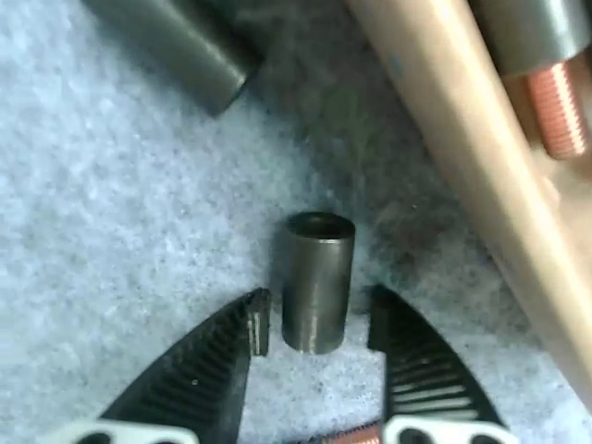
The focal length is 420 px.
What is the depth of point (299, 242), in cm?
9.7
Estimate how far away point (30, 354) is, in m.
0.128
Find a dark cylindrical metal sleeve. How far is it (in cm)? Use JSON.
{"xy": [319, 238], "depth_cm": 9.6}
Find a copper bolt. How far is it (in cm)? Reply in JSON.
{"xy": [556, 101], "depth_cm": 8.6}
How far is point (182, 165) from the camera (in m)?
0.105
